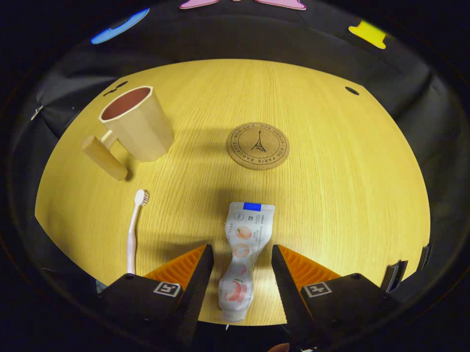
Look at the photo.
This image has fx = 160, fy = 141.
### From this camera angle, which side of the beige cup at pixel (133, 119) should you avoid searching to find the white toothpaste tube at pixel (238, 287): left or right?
left

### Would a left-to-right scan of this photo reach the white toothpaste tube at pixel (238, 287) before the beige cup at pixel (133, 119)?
no

